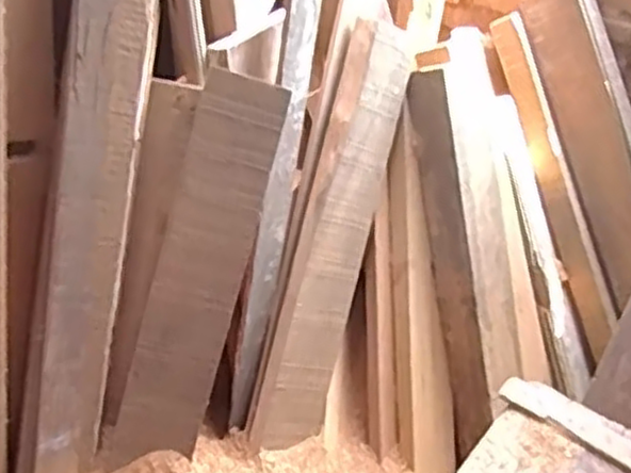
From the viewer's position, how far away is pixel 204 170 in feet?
3.433

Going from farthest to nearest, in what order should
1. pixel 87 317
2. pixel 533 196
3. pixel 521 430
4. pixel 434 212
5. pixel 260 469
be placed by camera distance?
pixel 533 196, pixel 434 212, pixel 260 469, pixel 87 317, pixel 521 430

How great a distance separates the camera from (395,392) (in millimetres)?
1305

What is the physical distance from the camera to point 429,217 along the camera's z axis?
51.30 inches

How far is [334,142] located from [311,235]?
147 millimetres

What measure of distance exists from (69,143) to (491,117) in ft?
2.424

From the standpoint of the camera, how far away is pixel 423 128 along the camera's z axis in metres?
1.239

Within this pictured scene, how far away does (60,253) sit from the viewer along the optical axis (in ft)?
3.263

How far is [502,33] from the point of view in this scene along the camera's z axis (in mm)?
1408

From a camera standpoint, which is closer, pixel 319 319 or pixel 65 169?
pixel 65 169

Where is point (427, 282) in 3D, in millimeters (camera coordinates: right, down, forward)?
(190, 79, 1321)

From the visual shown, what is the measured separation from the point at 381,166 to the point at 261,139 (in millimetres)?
279

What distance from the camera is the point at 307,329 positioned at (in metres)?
1.217

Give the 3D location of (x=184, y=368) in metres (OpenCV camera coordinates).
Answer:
(-0.183, 0.184, 1.097)

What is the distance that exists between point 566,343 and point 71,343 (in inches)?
35.25

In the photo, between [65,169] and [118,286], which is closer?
[65,169]

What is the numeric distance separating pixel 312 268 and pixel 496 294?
33.2cm

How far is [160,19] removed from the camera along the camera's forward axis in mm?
996

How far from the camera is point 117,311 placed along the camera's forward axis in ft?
3.473

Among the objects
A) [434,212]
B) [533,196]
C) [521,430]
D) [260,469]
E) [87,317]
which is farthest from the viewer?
[533,196]

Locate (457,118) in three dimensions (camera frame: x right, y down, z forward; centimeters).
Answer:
(22.3, -18.4, 122.0)

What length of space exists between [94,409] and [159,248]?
0.797 feet

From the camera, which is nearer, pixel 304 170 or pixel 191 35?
pixel 191 35
